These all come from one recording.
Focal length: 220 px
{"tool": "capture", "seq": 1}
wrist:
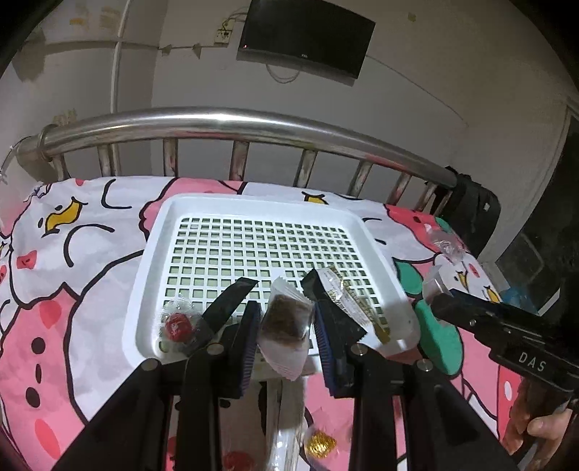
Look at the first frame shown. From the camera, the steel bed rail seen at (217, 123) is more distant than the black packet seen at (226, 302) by 11 cm.
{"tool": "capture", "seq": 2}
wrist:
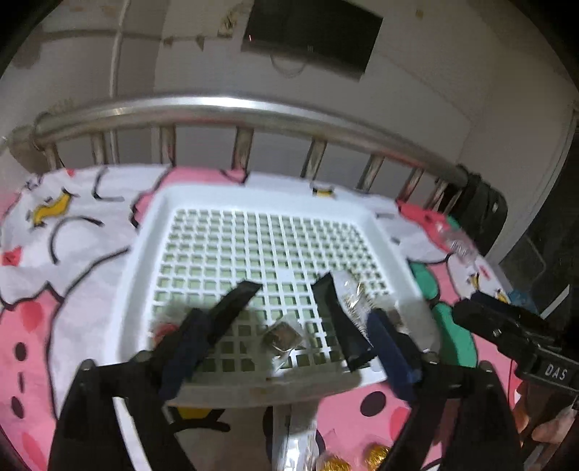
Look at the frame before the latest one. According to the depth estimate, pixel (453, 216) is 61 cm from the camera.
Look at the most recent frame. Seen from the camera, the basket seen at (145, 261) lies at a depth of 19 cm.
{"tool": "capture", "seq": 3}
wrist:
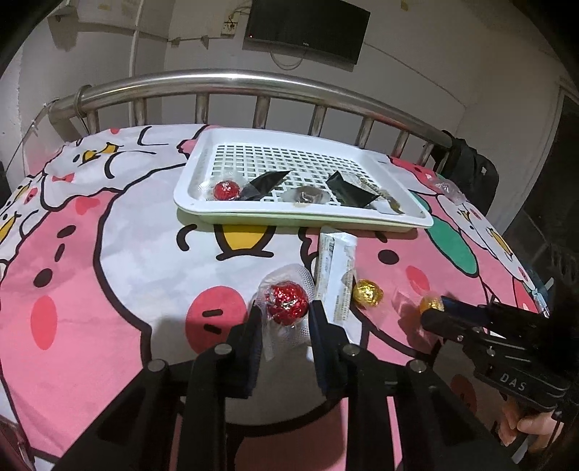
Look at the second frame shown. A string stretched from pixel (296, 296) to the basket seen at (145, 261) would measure 16 cm.
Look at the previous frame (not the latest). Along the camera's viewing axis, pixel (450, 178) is 48 cm out.
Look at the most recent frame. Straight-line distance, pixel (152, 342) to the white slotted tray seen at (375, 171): 41 cm.
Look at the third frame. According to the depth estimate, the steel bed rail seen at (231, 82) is 35 cm from the camera.
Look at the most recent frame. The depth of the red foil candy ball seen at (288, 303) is 11 cm.
